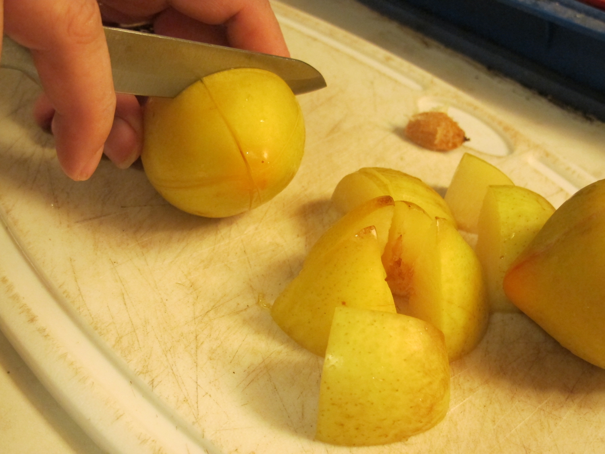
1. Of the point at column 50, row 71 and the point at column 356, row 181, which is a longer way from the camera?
the point at column 356, row 181
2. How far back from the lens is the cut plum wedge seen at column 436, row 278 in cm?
approximately 21.1 centimeters
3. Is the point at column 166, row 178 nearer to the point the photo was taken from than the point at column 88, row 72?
no
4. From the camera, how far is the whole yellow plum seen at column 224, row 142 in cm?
approximately 21.3 centimeters
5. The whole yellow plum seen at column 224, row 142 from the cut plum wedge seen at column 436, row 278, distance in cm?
approximately 6.8 centimeters
